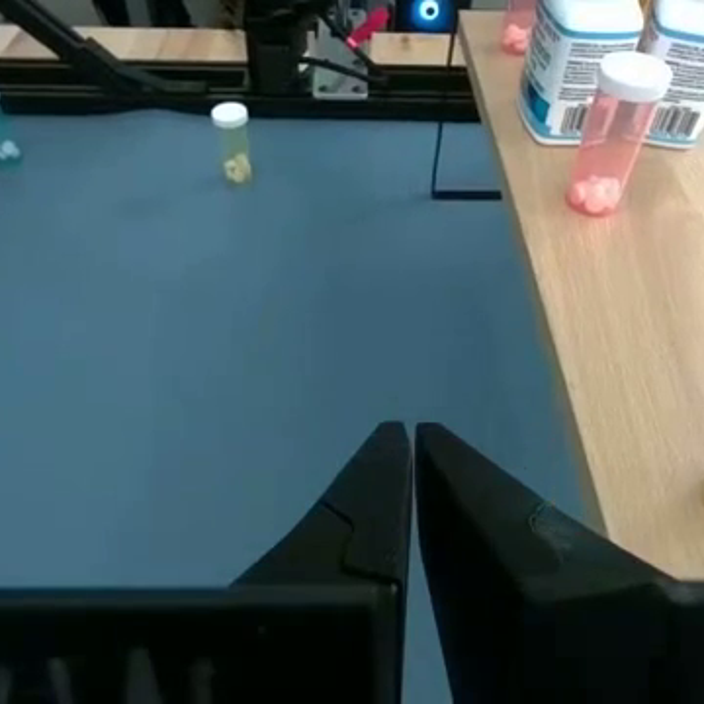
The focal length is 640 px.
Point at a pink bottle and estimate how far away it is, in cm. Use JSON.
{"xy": [634, 75], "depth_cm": 23.1}
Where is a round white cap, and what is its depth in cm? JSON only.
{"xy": [231, 114], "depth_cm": 49.3}
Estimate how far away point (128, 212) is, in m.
0.503
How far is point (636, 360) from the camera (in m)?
0.222
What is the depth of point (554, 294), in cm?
24.3
